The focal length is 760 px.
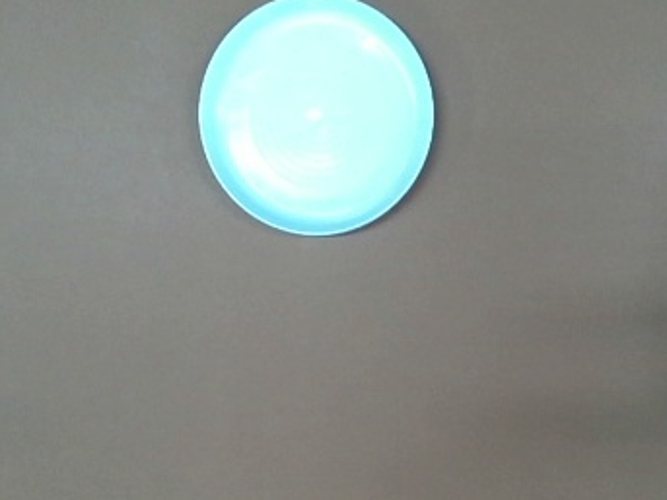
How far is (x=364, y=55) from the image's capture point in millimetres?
606

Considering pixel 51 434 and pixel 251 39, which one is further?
pixel 51 434

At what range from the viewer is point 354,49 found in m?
0.607

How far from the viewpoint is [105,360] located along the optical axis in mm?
651

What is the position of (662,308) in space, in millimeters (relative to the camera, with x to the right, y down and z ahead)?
(270, 47, 599)

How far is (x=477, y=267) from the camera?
61.4cm

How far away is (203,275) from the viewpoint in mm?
639

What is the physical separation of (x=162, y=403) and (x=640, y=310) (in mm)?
410

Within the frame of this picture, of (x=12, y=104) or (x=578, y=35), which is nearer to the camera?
(x=578, y=35)

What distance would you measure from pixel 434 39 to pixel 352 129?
0.313 feet

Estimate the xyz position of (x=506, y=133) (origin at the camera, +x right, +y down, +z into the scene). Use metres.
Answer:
(0.139, -0.093, 0.607)

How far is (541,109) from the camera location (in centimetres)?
60.3

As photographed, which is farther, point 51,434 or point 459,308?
point 51,434

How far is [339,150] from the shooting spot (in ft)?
2.016

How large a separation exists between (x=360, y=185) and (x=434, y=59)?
115mm

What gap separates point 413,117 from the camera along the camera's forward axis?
60.2cm

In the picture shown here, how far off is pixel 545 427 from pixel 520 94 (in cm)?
27.3

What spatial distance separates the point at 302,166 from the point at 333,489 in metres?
0.273

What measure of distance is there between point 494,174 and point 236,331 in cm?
25.0

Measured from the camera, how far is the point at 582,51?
59.8 cm

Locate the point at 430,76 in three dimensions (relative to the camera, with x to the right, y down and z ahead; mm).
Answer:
(78, -136, 612)
